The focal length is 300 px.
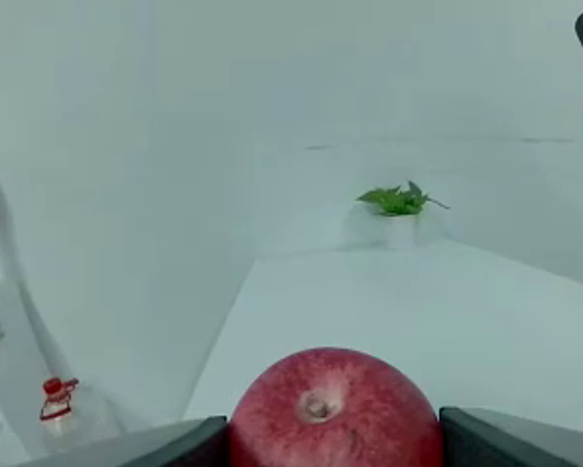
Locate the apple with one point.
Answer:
(335, 454)

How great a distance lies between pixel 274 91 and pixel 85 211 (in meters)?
0.689

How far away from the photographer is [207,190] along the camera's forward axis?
874 millimetres

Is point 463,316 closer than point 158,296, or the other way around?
point 463,316

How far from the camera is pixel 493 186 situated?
854 millimetres

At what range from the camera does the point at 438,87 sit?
83.1 cm

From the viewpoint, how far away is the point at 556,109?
0.826m

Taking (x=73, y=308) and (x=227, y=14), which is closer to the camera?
(x=227, y=14)

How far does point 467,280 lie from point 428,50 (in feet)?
2.459

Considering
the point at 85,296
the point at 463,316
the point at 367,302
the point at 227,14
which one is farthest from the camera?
the point at 85,296

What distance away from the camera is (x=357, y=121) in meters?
0.848

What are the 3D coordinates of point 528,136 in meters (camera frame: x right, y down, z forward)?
(0.808, -0.366, 0.838)

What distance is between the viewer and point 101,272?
0.904 m

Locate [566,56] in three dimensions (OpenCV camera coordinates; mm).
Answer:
(1019, -739, 799)

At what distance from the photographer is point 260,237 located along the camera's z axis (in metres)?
0.892

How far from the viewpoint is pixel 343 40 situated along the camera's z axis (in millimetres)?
816

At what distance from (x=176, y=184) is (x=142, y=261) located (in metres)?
0.264

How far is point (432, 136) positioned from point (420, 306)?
63.5 cm
